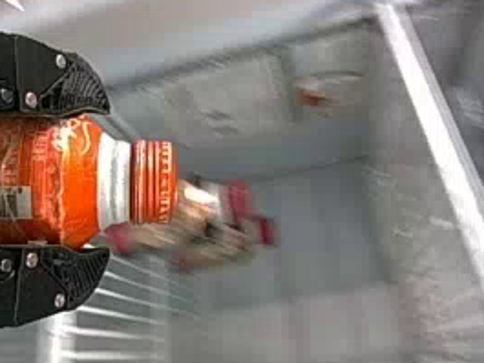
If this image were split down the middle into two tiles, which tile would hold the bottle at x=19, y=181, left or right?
left

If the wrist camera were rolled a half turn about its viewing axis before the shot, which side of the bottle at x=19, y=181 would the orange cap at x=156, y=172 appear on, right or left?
left

